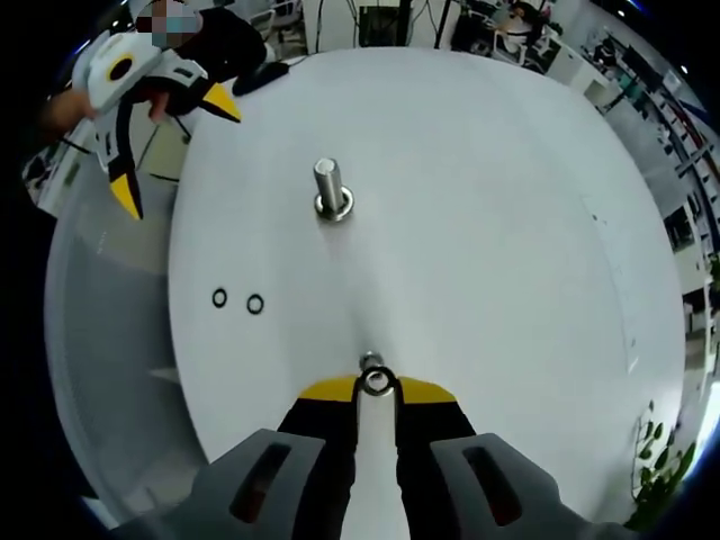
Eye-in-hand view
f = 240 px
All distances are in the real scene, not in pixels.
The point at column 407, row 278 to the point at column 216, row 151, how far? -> 29.9 cm
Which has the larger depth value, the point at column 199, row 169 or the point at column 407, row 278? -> the point at column 199, row 169
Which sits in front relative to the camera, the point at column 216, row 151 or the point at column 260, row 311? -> the point at column 260, row 311
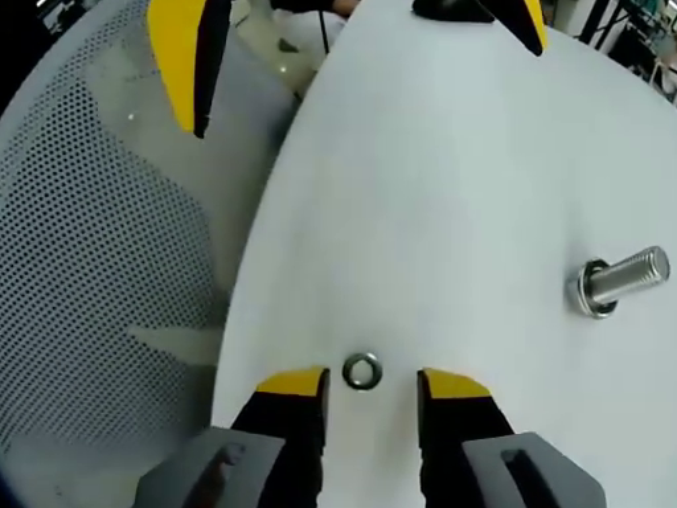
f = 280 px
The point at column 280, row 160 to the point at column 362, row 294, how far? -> 10.0 cm
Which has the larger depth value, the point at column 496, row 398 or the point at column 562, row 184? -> the point at column 562, row 184
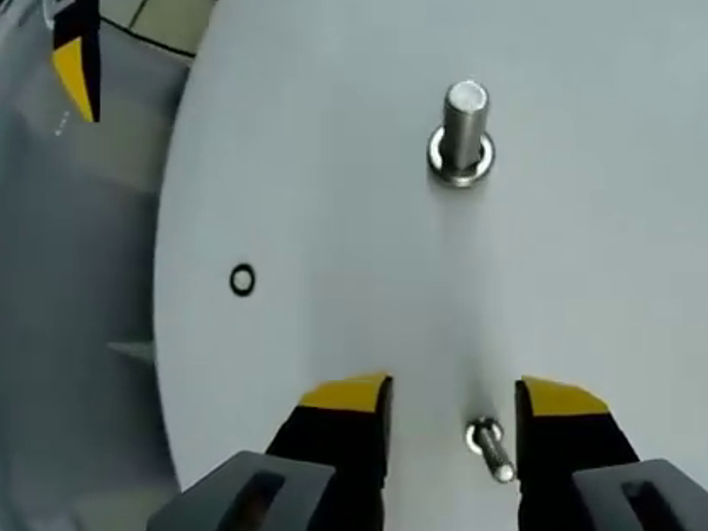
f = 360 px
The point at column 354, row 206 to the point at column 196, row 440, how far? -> 18.0 cm
